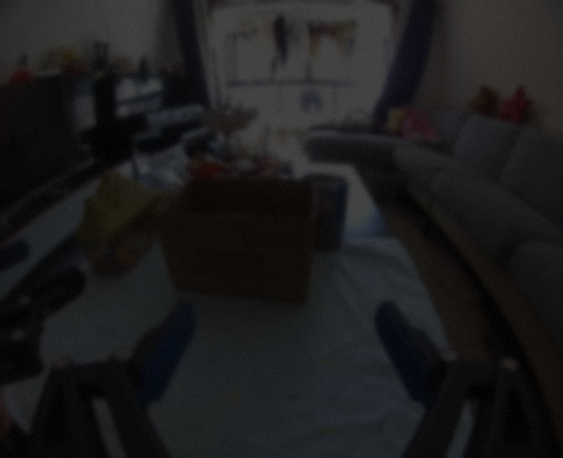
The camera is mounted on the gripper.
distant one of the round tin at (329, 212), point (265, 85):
point (265, 85)
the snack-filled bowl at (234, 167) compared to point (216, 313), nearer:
point (216, 313)
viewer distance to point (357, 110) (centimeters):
336.0
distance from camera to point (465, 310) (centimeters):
78.4
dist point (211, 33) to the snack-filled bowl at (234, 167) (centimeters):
290.6
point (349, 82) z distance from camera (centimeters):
339.4
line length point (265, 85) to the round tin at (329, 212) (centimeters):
414.7
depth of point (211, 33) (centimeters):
229.7
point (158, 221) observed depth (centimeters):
32.9
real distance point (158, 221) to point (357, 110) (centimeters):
376.5
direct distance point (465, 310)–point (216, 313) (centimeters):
99.1
